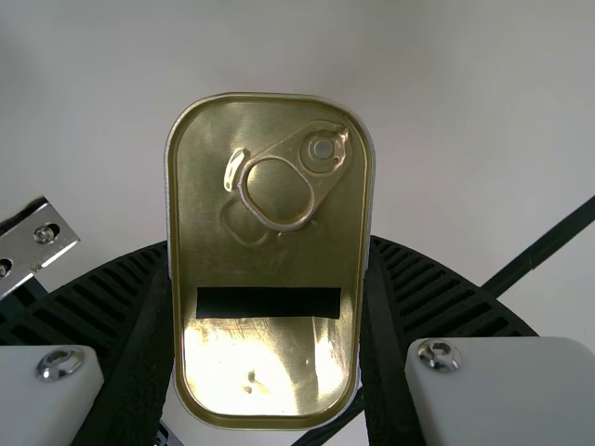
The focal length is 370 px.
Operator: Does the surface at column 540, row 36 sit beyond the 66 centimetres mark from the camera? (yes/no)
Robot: no
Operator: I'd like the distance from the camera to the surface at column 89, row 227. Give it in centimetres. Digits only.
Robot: 24.6
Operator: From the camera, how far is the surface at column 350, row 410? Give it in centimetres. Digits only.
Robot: 28.9
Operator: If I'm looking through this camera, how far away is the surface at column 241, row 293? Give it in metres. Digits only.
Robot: 0.101
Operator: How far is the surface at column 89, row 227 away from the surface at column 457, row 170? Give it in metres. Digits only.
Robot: 0.274
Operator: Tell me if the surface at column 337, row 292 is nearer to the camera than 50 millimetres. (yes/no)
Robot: no
